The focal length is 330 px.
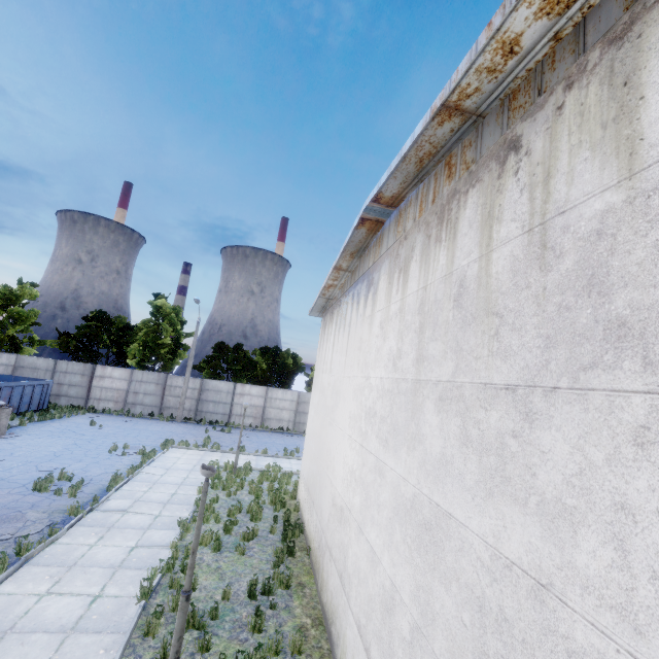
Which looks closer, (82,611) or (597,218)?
(597,218)

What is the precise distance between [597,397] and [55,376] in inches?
1381

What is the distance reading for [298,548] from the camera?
10031 millimetres

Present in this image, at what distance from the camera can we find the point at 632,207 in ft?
6.86

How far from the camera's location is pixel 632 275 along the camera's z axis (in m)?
2.03

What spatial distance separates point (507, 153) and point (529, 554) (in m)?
3.67

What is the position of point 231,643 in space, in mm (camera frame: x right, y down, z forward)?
(-1868, 5955, 6258)

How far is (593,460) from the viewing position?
2.08 m

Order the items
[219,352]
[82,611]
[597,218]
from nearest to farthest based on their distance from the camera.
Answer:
[597,218] < [82,611] < [219,352]

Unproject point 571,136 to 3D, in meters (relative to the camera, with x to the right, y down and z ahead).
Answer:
(1.96, -1.56, 2.66)

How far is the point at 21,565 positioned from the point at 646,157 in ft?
40.6

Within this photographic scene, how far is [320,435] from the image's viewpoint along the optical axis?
35.7 feet

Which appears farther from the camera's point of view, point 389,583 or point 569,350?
point 389,583

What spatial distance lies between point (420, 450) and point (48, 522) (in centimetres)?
1135

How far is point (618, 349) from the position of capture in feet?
6.68

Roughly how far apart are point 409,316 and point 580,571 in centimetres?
368

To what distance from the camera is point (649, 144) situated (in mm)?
2055

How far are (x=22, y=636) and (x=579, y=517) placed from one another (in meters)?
8.95

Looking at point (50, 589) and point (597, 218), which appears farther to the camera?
point (50, 589)

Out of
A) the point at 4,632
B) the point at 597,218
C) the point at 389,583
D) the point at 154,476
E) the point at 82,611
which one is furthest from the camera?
the point at 154,476

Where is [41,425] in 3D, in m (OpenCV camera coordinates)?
(-17.69, 5.92, 20.25)

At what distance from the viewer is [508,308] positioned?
306cm

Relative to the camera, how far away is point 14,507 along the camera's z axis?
10148mm
